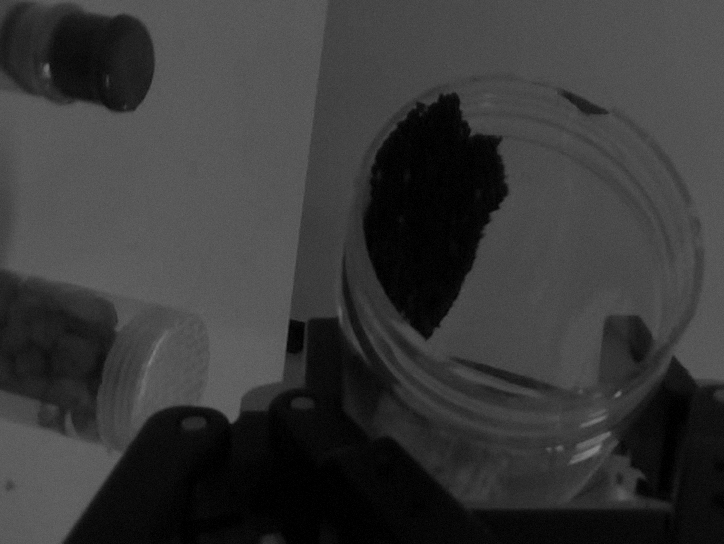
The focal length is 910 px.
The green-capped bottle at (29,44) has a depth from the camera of thirty-three centimetres.
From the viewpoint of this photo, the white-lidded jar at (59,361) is thirty-seven centimetres away.
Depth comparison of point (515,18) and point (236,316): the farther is point (515,18).
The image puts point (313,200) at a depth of one hundred seventeen centimetres.
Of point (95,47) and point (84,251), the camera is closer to point (95,47).
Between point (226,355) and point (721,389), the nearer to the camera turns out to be point (721,389).
